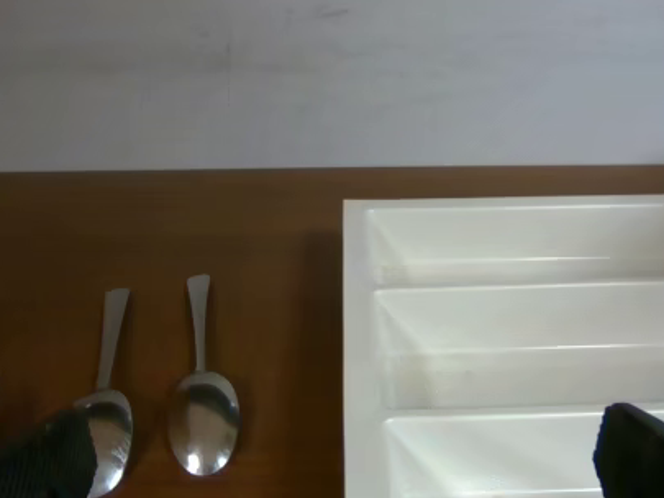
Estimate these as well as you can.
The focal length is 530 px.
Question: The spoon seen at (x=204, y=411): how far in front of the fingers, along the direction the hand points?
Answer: 6.2 in

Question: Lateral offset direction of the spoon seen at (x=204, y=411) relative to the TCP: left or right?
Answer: left

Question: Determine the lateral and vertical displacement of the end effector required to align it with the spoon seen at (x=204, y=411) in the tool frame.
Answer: 3.2 in to the left, then 5.6 in down

